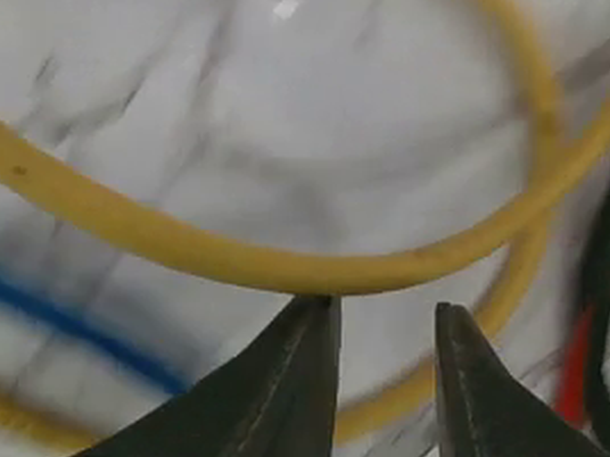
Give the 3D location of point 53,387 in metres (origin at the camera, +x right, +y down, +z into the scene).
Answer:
(-0.045, 0.029, 0.169)

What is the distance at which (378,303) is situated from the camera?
182 millimetres

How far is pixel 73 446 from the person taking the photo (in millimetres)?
174

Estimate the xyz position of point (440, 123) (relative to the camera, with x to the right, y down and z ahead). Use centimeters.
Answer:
(2.6, -2.0, 16.8)

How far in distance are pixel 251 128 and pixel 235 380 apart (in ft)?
0.202

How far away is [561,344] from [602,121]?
5.5 cm

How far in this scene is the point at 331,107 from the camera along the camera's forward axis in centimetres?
16.0

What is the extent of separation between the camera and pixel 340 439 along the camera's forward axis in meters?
0.190

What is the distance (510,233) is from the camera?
0.178 m

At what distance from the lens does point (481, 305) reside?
7.44 inches

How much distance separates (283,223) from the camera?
168 millimetres

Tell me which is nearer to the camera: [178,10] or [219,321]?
[178,10]

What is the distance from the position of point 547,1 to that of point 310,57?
1.87 inches

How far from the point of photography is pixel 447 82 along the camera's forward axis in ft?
0.541

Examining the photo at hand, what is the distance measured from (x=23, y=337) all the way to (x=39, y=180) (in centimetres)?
5.6

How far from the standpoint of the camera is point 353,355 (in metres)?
0.186

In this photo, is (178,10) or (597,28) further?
(597,28)

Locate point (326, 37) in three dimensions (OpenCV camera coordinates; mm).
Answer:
(4, -33, 155)

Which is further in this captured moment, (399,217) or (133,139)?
(399,217)

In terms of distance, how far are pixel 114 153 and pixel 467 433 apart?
87mm
